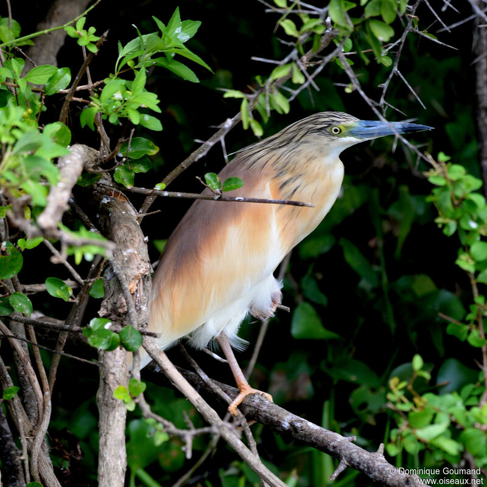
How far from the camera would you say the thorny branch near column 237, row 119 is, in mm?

About 596 mm

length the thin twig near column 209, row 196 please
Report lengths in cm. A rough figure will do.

About 14 cm

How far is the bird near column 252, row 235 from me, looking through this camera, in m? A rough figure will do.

About 0.76 m

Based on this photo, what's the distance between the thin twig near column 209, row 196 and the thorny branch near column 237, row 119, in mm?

About 66 mm

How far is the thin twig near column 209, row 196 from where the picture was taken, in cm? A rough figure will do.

About 56 cm

